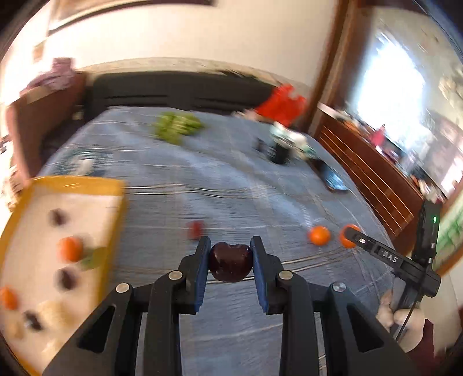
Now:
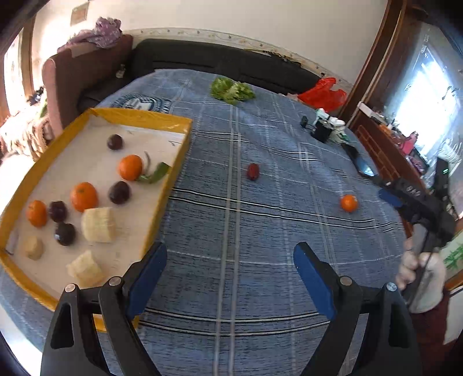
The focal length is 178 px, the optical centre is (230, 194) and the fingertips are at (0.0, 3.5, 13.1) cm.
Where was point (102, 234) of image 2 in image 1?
[60, 325]
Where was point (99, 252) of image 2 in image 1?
[64, 338]
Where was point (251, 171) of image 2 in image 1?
[194, 229]
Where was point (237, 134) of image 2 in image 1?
[179, 183]
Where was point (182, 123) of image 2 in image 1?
[116, 186]
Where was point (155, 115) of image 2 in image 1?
[89, 181]
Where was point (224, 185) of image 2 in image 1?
[165, 254]
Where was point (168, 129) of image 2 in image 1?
[105, 194]
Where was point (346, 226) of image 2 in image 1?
[319, 264]
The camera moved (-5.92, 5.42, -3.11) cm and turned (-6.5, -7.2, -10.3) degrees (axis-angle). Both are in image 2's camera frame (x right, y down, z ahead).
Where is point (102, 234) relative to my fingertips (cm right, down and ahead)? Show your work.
Match in image 1: (60, 325)
Lens distortion: too large to triangulate
Estimated depth ≈ 14.0 cm
Right of the camera ≈ -12.7 cm
Down from the camera ≈ 4.0 cm
From the fingertips = (right, down, depth) − fingertips = (-12.7, 4.0, 14.0) − (0.0, 3.5, 13.1) = (-12.7, 0.5, 0.9) cm
Between the fingers? no
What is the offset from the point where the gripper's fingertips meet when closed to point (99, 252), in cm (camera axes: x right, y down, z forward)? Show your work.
Match in image 1: (64, 338)
Lens distortion: too large to triangulate
Estimated depth ≈ 14.9 cm
Right of the camera ≈ -14.3 cm
Down from the camera ≈ 6.4 cm
From the fingertips = (right, down, depth) − fingertips = (-14.3, 6.4, 14.9) − (0.0, 3.5, 13.1) = (-14.3, 2.9, 1.8) cm
Between the fingers? no
